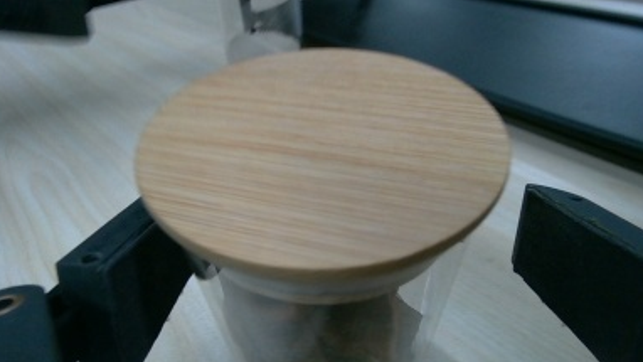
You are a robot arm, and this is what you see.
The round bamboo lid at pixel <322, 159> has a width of 6.1 centimeters.
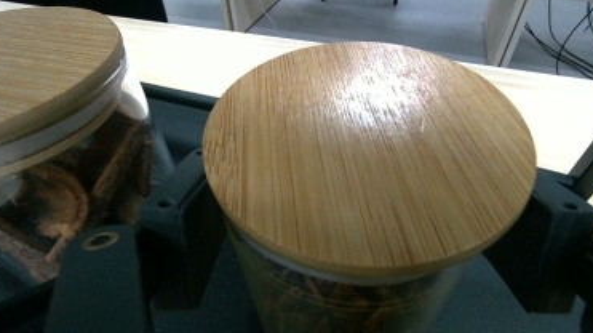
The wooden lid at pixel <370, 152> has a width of 5.3 centimeters.
